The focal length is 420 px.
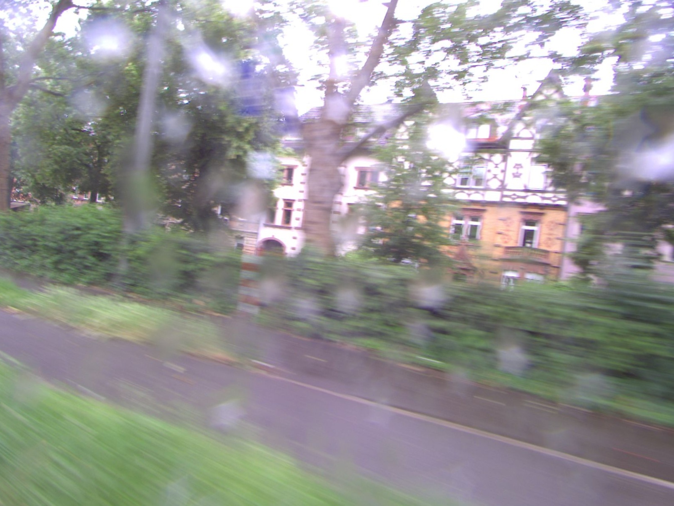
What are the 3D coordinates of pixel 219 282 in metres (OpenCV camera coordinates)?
(-2.43, 0.59, 8.44)

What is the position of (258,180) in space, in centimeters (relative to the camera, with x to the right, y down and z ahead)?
(-418, -369, 2181)

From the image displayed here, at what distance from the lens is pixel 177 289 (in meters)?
8.85

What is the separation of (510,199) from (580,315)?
83.4 ft

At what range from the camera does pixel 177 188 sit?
87.3 feet

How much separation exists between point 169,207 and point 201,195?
2.60 m

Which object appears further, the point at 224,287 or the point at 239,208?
the point at 239,208

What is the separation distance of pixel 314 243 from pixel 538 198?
24.9 metres

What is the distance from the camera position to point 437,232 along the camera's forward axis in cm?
1752

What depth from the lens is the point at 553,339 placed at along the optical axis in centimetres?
572

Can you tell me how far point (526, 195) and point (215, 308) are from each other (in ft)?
84.4

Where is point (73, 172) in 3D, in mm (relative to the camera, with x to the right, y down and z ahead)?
(-18100, -5322, 27666)

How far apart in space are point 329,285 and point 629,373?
14.1ft

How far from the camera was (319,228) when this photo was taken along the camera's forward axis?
7533 millimetres

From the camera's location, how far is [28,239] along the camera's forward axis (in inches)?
453

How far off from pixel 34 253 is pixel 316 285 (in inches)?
399

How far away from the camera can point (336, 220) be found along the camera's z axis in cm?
778

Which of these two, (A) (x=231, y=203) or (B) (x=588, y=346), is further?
(A) (x=231, y=203)

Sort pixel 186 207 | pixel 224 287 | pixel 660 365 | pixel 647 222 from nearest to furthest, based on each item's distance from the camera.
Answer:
pixel 660 365 < pixel 224 287 < pixel 647 222 < pixel 186 207

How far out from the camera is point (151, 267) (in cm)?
904

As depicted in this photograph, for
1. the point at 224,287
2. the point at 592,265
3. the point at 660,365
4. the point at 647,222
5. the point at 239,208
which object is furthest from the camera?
the point at 239,208

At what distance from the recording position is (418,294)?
20.8 feet

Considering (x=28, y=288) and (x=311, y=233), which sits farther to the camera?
(x=28, y=288)
